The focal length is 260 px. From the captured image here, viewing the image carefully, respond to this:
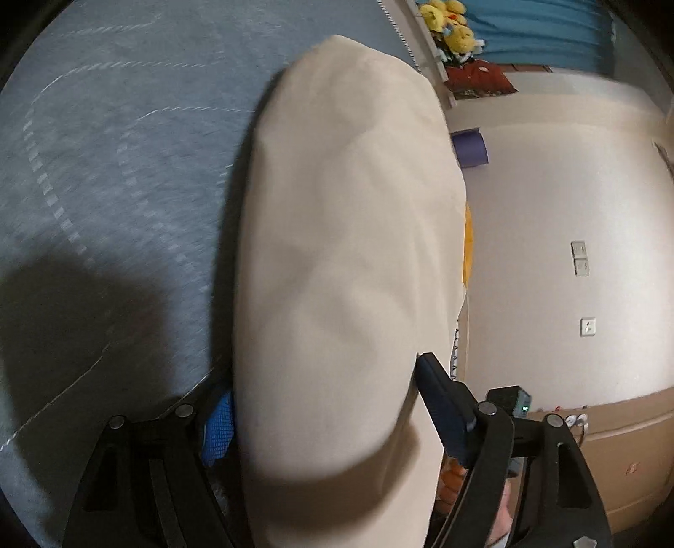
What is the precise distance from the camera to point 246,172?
0.096m

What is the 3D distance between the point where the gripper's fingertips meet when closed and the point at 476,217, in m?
1.306

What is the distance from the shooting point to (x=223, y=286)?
87 mm

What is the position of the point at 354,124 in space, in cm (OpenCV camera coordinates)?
(0.7, -6.5, 9.0)

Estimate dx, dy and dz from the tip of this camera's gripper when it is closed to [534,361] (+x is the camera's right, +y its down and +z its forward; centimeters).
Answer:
(93.9, 32.3, 79.1)

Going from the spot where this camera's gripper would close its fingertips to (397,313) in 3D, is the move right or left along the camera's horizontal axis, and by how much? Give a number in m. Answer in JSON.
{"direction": "right", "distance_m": 0.022}

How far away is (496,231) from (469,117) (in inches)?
25.33

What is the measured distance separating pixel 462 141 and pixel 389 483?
144.4 cm

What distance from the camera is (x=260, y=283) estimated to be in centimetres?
8.2

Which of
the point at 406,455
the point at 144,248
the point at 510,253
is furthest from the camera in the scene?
the point at 510,253

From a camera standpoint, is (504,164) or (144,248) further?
(504,164)

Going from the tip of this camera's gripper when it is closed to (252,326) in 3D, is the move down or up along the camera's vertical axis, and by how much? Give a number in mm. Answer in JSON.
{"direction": "up", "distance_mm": 22}

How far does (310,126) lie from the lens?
93mm

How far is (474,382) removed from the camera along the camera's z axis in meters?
1.073

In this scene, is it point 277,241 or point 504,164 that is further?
point 504,164

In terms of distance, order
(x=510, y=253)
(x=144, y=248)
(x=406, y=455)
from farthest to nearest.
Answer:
(x=510, y=253)
(x=406, y=455)
(x=144, y=248)

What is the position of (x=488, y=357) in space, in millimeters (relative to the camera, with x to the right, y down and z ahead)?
(730, 341, 1052)

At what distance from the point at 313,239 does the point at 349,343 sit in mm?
35

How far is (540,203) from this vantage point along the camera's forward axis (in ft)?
3.119

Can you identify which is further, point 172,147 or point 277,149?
point 277,149

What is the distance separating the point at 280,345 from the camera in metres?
0.076

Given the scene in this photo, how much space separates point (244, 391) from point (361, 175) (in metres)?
0.086

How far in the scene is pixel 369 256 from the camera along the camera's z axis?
8.7cm

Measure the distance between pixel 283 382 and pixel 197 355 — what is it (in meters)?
0.031

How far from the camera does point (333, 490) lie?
69mm

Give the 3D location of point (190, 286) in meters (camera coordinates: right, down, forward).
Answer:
(-0.047, 0.000, 0.075)

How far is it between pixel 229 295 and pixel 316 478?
0.072m
